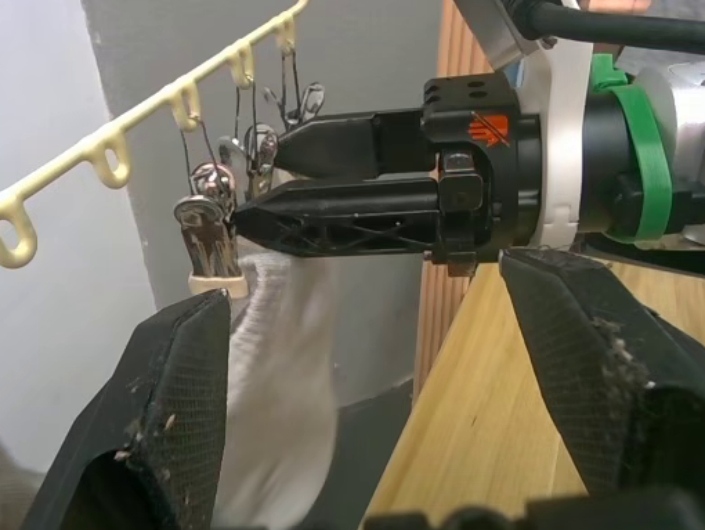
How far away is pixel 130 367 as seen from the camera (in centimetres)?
7.3

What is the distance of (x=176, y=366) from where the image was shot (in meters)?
0.075

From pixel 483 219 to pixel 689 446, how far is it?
0.105 m

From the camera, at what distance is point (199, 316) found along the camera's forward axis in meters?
0.090

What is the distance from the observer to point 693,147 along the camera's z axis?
14.9cm

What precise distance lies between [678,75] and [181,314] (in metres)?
0.145

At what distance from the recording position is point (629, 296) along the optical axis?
0.077 m

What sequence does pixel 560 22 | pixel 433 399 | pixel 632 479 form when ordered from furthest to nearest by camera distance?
pixel 433 399
pixel 560 22
pixel 632 479

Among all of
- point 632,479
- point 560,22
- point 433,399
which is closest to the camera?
point 632,479

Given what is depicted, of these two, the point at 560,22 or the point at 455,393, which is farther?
the point at 455,393

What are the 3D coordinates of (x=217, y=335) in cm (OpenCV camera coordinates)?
(-2.4, 1.3, 9.7)

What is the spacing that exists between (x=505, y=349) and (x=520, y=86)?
0.973 ft

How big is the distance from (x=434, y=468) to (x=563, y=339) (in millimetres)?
275

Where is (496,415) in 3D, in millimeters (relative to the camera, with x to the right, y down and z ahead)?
(98, 101, 371)

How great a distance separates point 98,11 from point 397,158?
2.417 feet

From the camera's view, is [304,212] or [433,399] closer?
[304,212]

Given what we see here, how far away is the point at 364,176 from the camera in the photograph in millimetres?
218

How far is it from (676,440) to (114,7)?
0.873 metres

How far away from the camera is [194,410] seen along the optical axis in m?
0.078

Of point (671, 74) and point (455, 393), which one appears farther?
point (455, 393)

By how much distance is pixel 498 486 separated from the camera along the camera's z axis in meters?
0.327

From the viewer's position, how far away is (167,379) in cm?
7.1

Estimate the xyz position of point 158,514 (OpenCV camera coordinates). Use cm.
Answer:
(-2.4, 3.1, 6.7)
